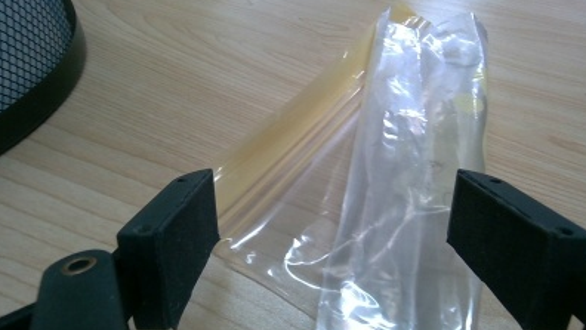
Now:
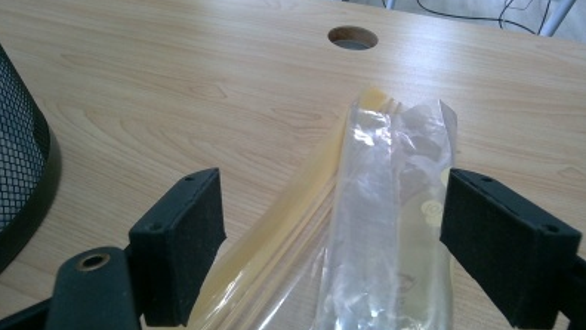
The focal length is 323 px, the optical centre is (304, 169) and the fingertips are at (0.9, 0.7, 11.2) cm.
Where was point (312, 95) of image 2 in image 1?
[340, 9]
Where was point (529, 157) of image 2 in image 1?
[557, 79]
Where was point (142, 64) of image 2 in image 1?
out of view
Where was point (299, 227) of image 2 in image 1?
[327, 116]
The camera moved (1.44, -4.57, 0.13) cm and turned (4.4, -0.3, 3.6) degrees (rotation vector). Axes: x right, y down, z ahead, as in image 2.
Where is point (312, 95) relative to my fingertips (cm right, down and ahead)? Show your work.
Match in image 1: (340, 9)
Lens distortion: small
Without the rotation = (340, 9) rotated by (-4.4, 0.3, -3.6) degrees = (331, 37)
Disparity in y = 37 - 95 = -58 px
Pixels from centre = 37 - 169 = -132 px
Depth = (focal length × move down - pixels from centre × move ahead) / disparity = (323 × (-4.57) - (-132) × 0.13) / (-58) = (-1476.11 - (-17.16)) / (-58) = -1458.95 / (-58) = 25.2 cm
Right of the camera = (x - centre x) × depth / focal length = (312 - 304) × 25.2 / 323 = 0.6 cm
Down from the camera = (y - centre y) × depth / focal length = (95 - 169) × 25.2 / 323 = -5.8 cm
From the fingertips = (right, down, depth) - fingertips = (0.6, -5.8, 25.2) - (0.9, 0.7, 11.2) = (-0.3, -6.5, 14.0) cm
Is that point where the fingertips would close? no
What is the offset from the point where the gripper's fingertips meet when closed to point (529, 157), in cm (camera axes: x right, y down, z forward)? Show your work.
Match in image 1: (557, 79)
Lens distortion: small
Without the rotation = (557, 79) rotated by (-4.4, 0.3, -3.6) degrees = (549, 90)
Disparity in y = 90 - 157 = -67 px
Pixels from centre = 90 - 169 = -79 px
Depth = (focal length × move down - pixels from centre × move ahead) / disparity = (323 × (-4.57) - (-79) × 0.13) / (-67) = (-1476.11 - (-10.27)) / (-67) = -1465.84 / (-67) = 21.9 cm
Right of the camera = (x - centre x) × depth / focal length = (529 - 304) × 21.9 / 323 = 15.3 cm
Down from the camera = (y - centre y) × depth / focal length = (157 - 169) × 21.9 / 323 = -0.8 cm
From the fingertips = (right, down, depth) - fingertips = (15.3, -0.8, 21.9) - (0.9, 0.7, 11.2) = (14.4, -1.5, 10.7) cm
Is that point where the fingertips would close? no
